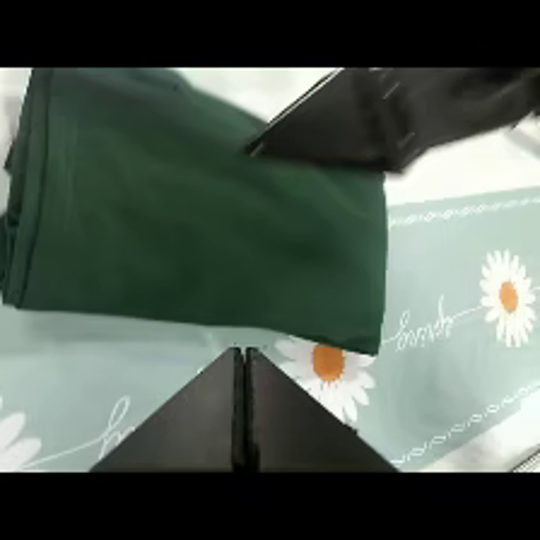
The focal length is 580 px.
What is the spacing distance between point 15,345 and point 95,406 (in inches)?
2.55

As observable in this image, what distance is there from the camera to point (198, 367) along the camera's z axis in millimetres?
434

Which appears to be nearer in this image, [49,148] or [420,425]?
[49,148]

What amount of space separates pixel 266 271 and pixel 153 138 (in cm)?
14.0

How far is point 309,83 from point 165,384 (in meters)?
0.319

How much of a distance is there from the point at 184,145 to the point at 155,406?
201 mm

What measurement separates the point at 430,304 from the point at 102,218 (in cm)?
36.2

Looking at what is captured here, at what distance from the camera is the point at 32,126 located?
387 mm

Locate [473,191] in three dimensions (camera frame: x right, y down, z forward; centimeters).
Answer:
(26.5, -10.5, 69.0)

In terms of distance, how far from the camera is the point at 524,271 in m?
0.726

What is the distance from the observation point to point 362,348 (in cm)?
53.3

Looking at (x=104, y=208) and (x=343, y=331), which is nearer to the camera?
(x=104, y=208)

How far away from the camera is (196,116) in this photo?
0.466 meters

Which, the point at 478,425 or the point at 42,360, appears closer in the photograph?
the point at 42,360

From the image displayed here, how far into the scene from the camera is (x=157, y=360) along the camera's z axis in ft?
1.364

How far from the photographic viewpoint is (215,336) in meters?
0.448

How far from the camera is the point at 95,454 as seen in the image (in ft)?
1.240

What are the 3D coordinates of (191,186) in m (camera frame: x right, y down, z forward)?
(-0.047, -0.073, 0.455)

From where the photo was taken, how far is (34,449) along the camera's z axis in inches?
14.02

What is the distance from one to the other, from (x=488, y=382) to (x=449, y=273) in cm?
13.0

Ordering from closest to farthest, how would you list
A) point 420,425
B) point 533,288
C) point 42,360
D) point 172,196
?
1. point 42,360
2. point 172,196
3. point 420,425
4. point 533,288

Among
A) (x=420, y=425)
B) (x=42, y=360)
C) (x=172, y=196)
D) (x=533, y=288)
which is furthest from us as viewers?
(x=533, y=288)

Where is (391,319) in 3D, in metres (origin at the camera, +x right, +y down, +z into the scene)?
(0.138, 0.039, 0.569)
